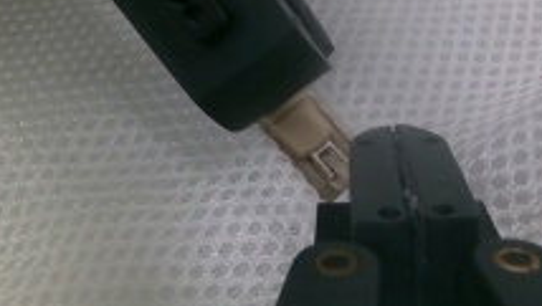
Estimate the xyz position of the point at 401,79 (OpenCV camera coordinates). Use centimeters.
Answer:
(2.9, -1.6, 12.0)

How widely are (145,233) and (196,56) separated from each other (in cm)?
3.4

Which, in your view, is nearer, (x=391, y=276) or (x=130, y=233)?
(x=391, y=276)

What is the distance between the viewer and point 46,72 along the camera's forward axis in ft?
0.479

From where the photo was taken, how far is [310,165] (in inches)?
4.05

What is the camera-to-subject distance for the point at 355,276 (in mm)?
65

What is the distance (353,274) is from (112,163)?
69 mm

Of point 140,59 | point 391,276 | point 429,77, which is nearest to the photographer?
point 391,276

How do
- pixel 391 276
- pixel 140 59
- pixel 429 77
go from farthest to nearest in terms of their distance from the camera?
pixel 140 59 > pixel 429 77 > pixel 391 276

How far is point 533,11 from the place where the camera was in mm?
124

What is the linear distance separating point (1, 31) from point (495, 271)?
0.491 ft

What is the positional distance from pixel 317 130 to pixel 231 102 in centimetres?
1.7

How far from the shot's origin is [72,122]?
13.0cm

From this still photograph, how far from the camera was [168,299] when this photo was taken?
9.9 centimetres

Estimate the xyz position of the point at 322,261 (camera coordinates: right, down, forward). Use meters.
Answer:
(0.007, 0.014, 0.070)

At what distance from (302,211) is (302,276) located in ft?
0.113

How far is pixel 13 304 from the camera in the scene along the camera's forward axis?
104 mm

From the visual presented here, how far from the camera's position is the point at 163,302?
0.099m

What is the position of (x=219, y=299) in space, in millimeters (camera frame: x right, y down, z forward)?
(-9, 25, 97)

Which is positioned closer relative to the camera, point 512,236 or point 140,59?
point 512,236

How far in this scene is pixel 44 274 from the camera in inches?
4.16

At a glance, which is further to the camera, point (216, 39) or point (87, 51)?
point (87, 51)
